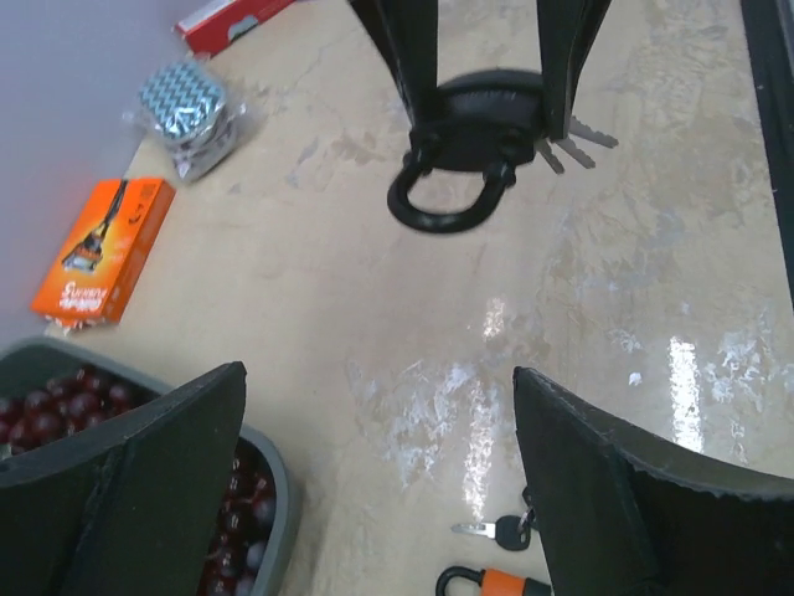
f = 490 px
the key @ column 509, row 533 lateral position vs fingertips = 7.9 centimetres to the right
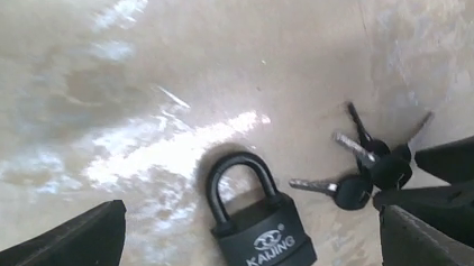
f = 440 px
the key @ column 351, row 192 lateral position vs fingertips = 6.2 centimetres to the right
